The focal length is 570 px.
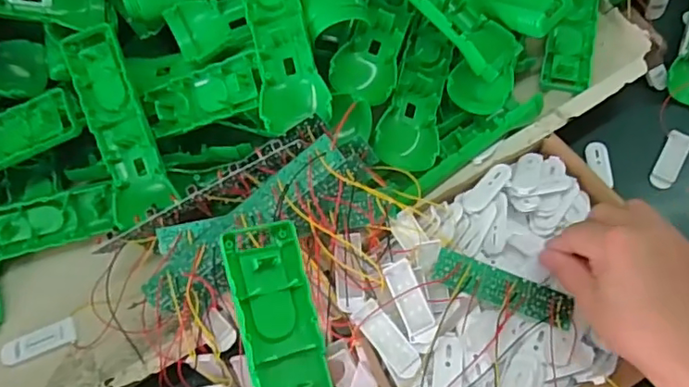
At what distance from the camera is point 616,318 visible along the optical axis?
0.310 metres

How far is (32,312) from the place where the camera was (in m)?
0.475

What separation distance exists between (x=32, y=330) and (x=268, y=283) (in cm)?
26.2

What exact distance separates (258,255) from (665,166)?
0.366 meters

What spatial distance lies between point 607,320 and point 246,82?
0.299 meters

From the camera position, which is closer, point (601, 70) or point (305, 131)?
point (305, 131)

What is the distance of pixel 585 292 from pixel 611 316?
0.025 m

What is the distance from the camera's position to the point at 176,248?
0.421 m

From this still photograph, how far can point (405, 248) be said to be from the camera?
1.352 ft

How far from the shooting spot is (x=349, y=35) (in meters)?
0.449

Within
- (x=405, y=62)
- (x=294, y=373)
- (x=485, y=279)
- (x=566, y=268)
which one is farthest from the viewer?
(x=405, y=62)

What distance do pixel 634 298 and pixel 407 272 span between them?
14.7cm

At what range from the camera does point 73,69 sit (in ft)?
1.475

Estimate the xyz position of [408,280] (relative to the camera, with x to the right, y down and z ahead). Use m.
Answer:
(0.046, 0.060, 0.388)

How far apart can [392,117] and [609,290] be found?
8.22 inches

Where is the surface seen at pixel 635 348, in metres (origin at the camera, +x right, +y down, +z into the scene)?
(0.165, 0.088, 0.304)

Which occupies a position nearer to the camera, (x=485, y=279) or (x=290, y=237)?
(x=290, y=237)

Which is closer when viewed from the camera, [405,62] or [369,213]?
[369,213]

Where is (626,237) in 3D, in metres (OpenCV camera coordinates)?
(0.162, 0.025, 0.309)

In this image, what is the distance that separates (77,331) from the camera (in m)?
0.461

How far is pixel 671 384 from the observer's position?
293 millimetres

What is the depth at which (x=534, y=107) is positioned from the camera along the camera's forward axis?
1.428 feet

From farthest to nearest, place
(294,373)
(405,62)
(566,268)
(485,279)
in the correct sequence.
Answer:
(405,62), (485,279), (566,268), (294,373)
